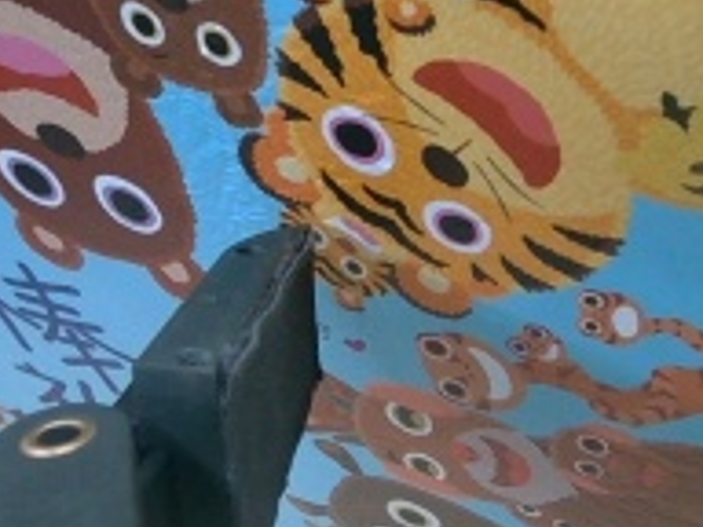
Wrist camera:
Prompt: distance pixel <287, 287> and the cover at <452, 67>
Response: approximately 3.1 cm

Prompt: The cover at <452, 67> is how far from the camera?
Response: approximately 7.4 cm

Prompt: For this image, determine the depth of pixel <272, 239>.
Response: approximately 9.8 cm

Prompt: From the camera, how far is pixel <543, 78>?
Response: approximately 7.1 cm

